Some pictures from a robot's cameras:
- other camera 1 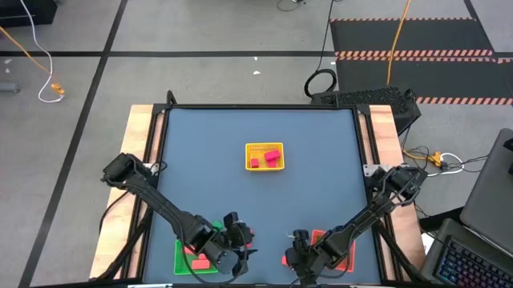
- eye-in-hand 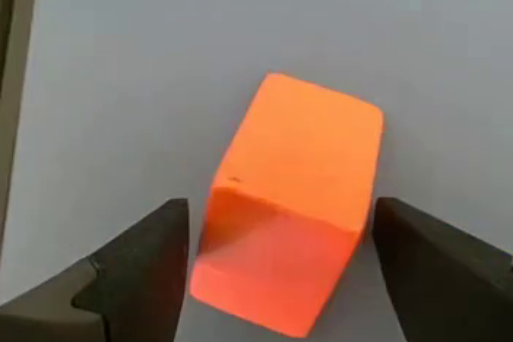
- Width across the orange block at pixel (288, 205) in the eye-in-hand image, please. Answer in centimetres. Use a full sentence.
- The estimated width of the orange block at pixel (288, 205) in the eye-in-hand image is 2.9 cm.
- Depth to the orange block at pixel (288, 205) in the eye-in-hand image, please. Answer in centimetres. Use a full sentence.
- Judging by eye, the orange block at pixel (288, 205) in the eye-in-hand image is 8.8 cm from the camera.
